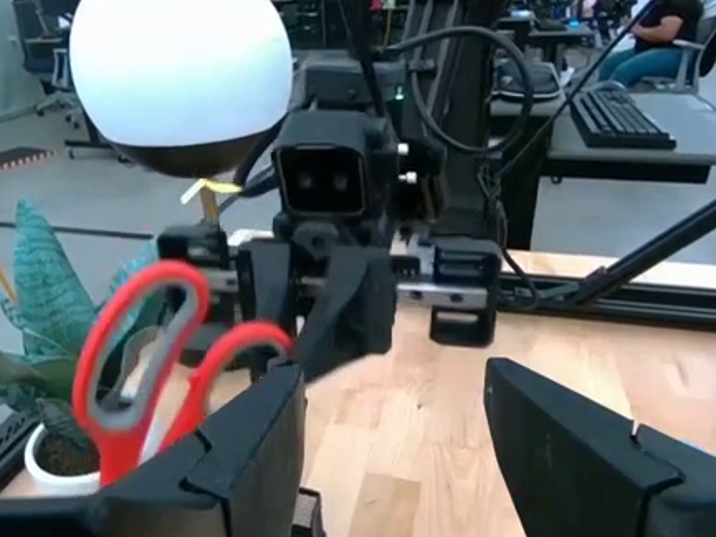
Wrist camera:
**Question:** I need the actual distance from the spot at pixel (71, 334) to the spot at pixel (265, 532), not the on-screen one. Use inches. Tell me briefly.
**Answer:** Straight-line distance, the spot at pixel (71, 334) to the spot at pixel (265, 532): 15.2 inches.

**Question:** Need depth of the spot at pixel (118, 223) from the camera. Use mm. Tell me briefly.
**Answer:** In camera coordinates, the spot at pixel (118, 223) has a depth of 3183 millimetres.

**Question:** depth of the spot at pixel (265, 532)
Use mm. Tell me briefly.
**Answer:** The distance between the lens and the spot at pixel (265, 532) is 72 millimetres.

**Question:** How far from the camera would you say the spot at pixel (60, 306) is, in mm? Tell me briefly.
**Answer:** The camera is separated from the spot at pixel (60, 306) by 400 millimetres.

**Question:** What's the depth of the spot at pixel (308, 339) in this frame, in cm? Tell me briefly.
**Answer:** The spot at pixel (308, 339) has a depth from the camera of 22.8 centimetres.

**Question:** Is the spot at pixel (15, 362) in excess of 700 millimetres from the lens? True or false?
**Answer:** false

